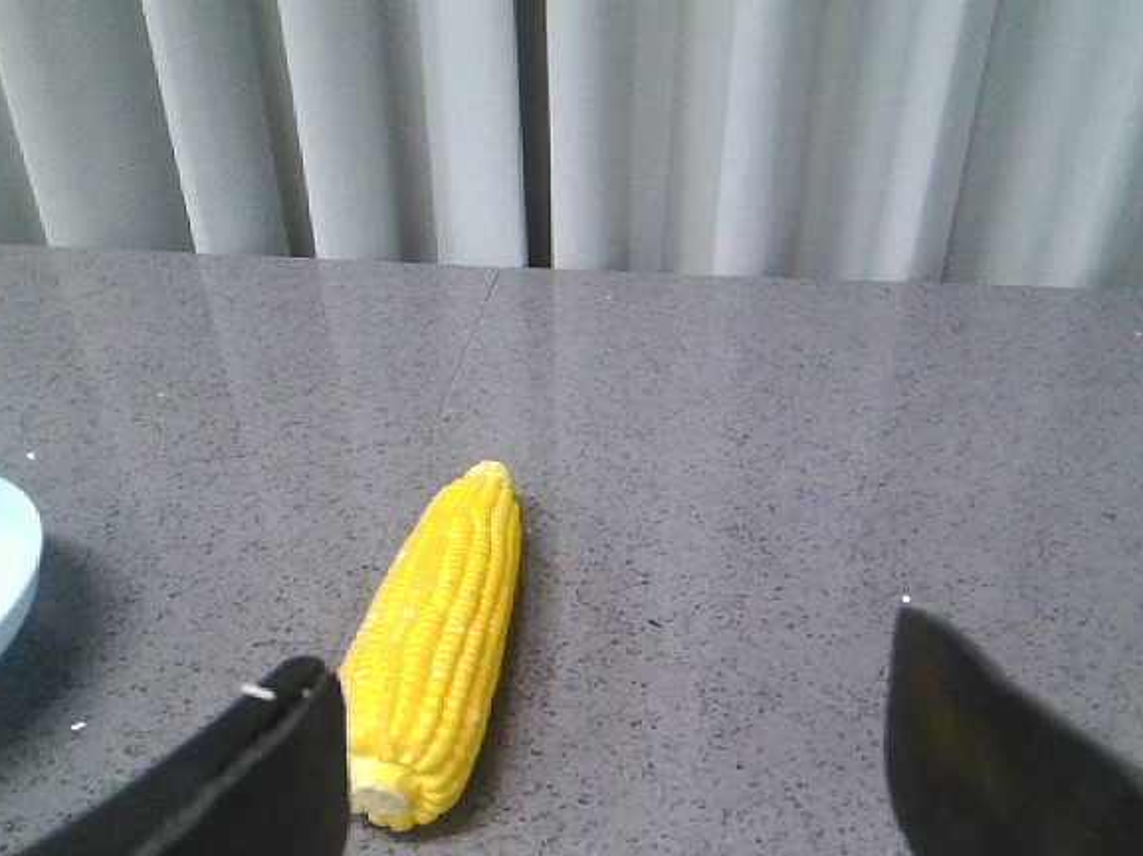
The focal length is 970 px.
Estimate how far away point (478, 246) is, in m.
0.703
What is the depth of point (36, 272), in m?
0.682
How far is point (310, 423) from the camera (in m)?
0.523
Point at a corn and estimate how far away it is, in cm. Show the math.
Pixel: (422, 658)
Edge pixels: (363, 624), (499, 659)
Apparent span = √((499 - 363)² + (659 - 624)²) = 140 px
Physical span ≈ 4.8 cm
Distance = focal length · physical span / apparent span = 970 · 4.8 / 140 = 33.3 cm
